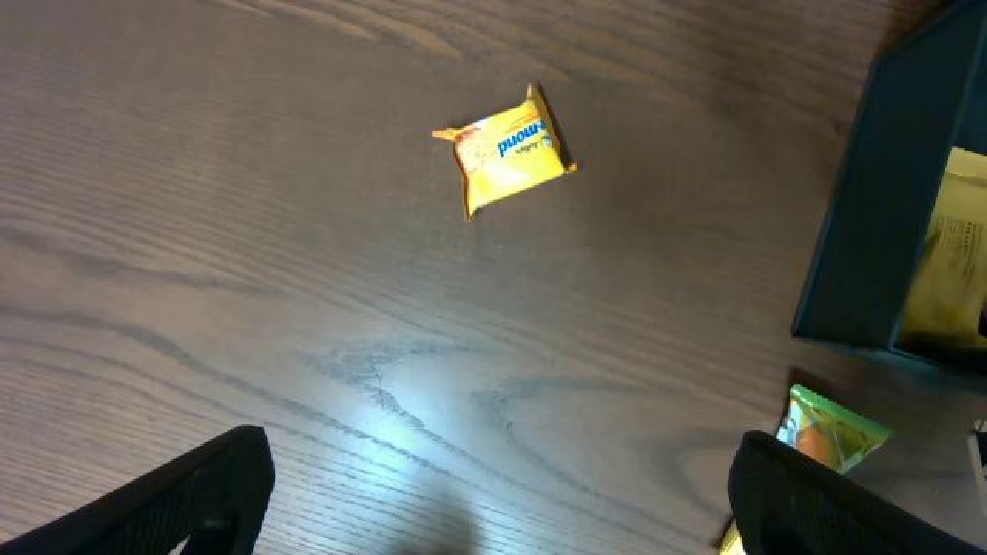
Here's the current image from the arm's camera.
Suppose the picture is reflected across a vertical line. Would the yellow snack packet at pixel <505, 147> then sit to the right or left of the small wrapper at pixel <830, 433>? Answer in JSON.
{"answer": "right"}
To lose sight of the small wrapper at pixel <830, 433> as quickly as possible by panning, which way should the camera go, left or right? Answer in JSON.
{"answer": "left"}
